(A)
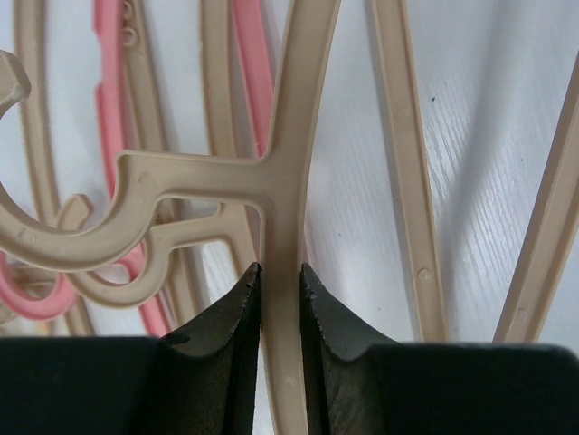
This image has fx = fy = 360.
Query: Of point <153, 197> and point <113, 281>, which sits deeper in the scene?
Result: point <113, 281>
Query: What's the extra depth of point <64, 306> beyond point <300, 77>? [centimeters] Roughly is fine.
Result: 12 cm
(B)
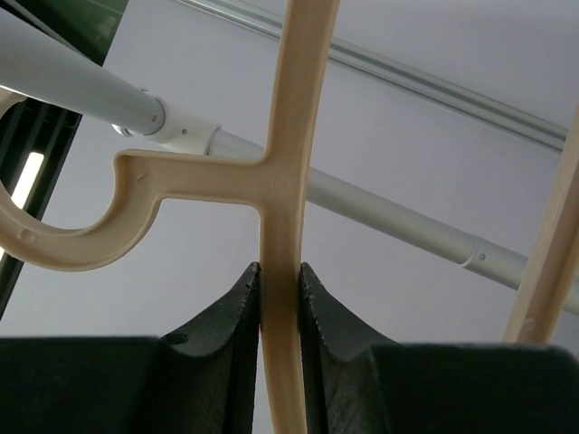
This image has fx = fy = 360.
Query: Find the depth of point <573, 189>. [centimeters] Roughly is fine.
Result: 15 cm
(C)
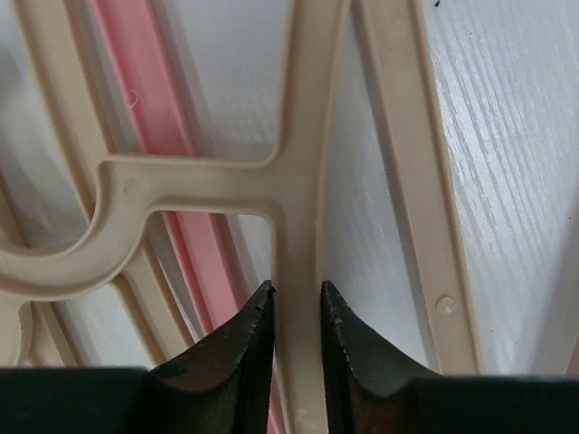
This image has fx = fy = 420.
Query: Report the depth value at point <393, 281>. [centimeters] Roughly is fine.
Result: 14 cm
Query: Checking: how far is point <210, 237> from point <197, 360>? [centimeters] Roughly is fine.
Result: 7 cm
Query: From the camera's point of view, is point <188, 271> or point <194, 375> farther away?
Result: point <188, 271>
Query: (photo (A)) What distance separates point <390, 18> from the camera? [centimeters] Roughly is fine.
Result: 17 cm
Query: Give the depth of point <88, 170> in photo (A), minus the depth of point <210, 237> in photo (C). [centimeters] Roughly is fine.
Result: 9 cm
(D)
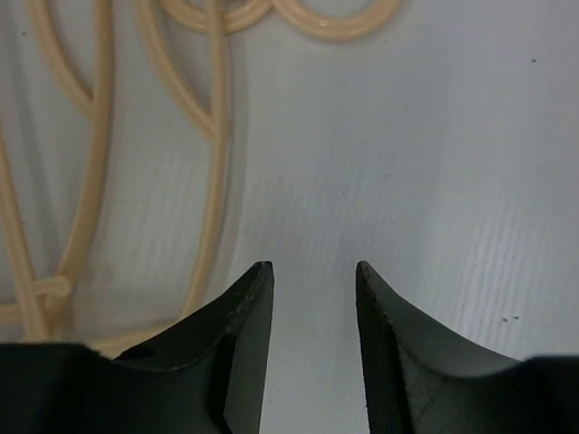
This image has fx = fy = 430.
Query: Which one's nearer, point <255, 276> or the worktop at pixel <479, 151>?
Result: point <255, 276>
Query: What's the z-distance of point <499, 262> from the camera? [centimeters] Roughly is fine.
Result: 20 cm
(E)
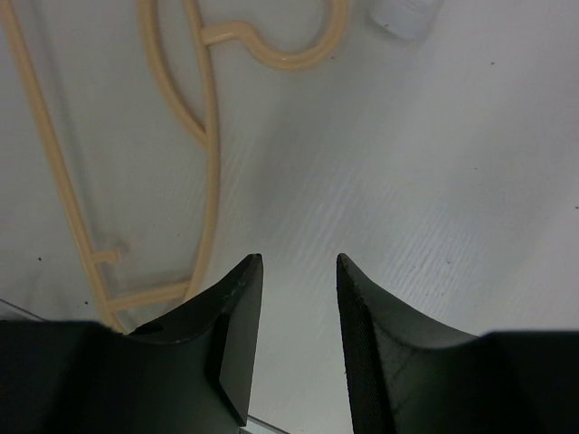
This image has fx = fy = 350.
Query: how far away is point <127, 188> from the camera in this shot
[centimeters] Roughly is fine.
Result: 23 cm
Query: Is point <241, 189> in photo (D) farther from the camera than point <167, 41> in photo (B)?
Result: no
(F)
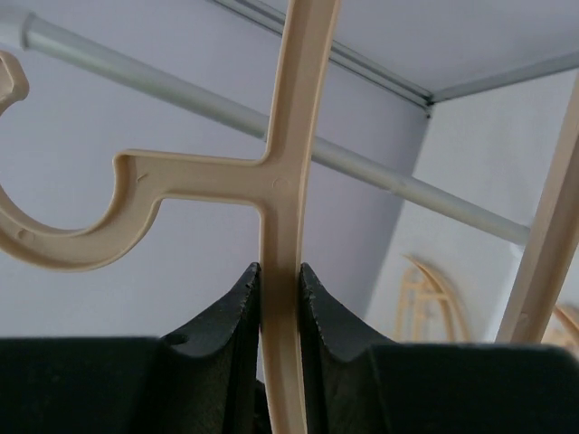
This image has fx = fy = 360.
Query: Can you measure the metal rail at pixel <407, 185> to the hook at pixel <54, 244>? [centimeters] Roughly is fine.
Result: 29 cm
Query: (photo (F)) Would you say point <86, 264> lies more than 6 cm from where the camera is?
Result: yes
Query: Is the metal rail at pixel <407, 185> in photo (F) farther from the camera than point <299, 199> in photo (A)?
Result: yes
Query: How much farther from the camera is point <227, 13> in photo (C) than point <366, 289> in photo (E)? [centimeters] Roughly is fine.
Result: 2 cm
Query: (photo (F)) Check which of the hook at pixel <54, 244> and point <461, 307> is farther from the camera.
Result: point <461, 307>
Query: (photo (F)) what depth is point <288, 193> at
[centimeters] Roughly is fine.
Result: 13 cm
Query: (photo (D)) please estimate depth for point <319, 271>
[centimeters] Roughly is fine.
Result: 21 cm
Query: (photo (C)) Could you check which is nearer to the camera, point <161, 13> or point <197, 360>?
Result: point <197, 360>
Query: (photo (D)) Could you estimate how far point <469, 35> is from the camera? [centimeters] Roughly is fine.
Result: 20 cm
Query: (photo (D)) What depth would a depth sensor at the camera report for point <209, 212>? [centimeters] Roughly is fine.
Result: 21 cm
